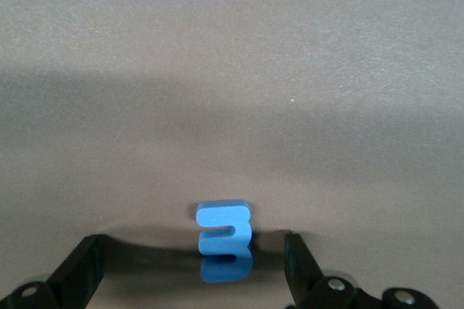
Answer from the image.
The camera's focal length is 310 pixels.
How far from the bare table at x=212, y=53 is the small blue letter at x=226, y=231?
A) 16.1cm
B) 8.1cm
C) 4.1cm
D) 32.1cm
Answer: B
